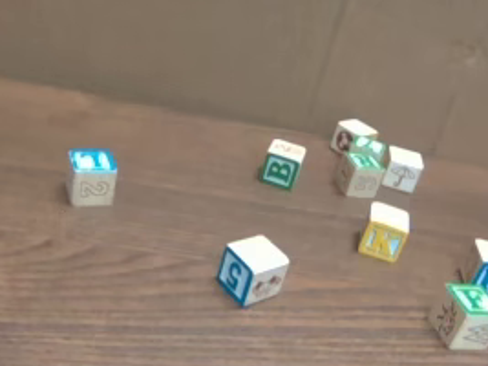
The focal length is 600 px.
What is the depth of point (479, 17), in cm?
58.7
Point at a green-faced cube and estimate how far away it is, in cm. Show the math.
Pixel: (468, 312)
Edge pixels: (449, 349), (483, 288)
Apparent size = √((483 - 449)² + (349 - 288)²) = 70 px
Actual size ≈ 4.5 cm
Depth = focal length × actual size / apparent size = 600 × 4.5 / 70 = 38.6 cm
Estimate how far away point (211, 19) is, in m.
0.589
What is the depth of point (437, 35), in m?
0.597
